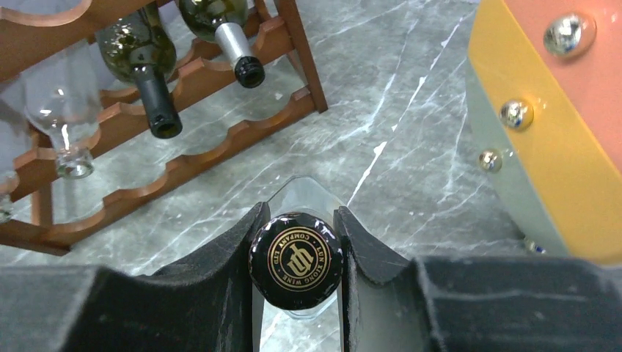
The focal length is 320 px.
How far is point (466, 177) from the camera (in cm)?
36.5
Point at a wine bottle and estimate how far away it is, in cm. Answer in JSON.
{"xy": [214, 17], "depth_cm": 33.1}
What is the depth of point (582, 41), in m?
0.17
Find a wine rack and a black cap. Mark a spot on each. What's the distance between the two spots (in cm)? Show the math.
Wine rack: pixel (35, 34), depth ~ 23.6 cm
Black cap: pixel (296, 253), depth ~ 10.0 cm
Difference in the image plane ~ 24.2 cm
Depth difference = 23.6 - 10.0 = 13.6 cm
Straight-line distance = sqrt(difference in the image plane**2 + depth difference**2) = sqrt(24.2**2 + 13.6**2) = 27.8 cm
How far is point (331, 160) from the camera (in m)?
0.41
